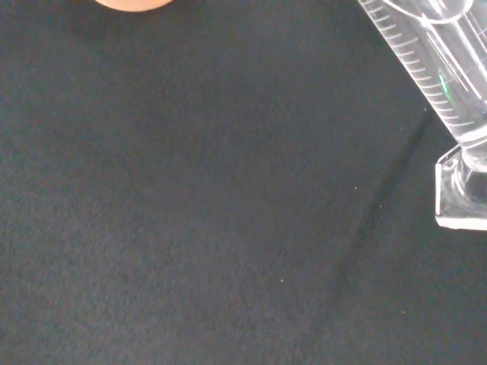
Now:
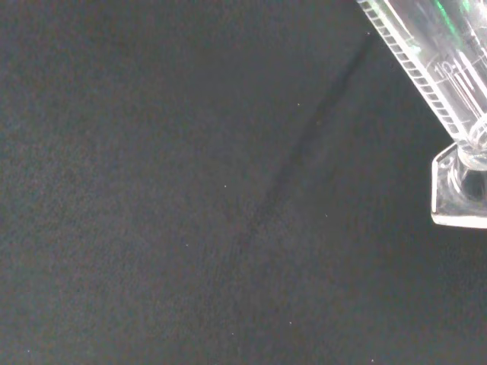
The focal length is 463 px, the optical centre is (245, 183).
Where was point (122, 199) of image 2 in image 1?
[174, 298]
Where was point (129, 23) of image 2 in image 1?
[179, 125]
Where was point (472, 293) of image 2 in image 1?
out of view
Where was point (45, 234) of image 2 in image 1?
[98, 338]
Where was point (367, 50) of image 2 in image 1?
[426, 128]
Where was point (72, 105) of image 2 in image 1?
[127, 205]
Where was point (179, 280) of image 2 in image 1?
out of view
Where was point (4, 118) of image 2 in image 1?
[64, 221]
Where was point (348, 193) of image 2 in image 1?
[427, 285]
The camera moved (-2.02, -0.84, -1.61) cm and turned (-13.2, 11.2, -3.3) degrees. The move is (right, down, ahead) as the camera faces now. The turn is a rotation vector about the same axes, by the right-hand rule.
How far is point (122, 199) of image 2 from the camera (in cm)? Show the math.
In image 1: (174, 298)
Lens distortion: small
Without the rotation = (174, 298) rotated by (13.2, -11.2, 3.3) degrees = (77, 185)
Shift in x = 77 - 122 = -45 px
Pixels from centre = 77 - 245 = -168 px
Depth = (focal length × move right - pixels from centre × move ahead) / shift = (463 × (-2.02) - (-168) × (-1.61)) / (-45) = (-935.26 - 270.48) / (-45) = -1205.74 / (-45) = 26.8 cm
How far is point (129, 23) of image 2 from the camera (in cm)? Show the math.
In image 1: (179, 125)
Lens distortion: small
Without the rotation = (179, 125) rotated by (13.2, -11.2, 3.3) degrees = (82, -2)
Shift in x = 82 - 129 = -47 px
Pixels from centre = 82 - 245 = -163 px
Depth = (focal length × move right - pixels from centre × move ahead) / shift = (463 × (-2.02) - (-163) × (-1.61)) / (-47) = (-935.26 - 262.43) / (-47) = -1197.69 / (-47) = 25.5 cm
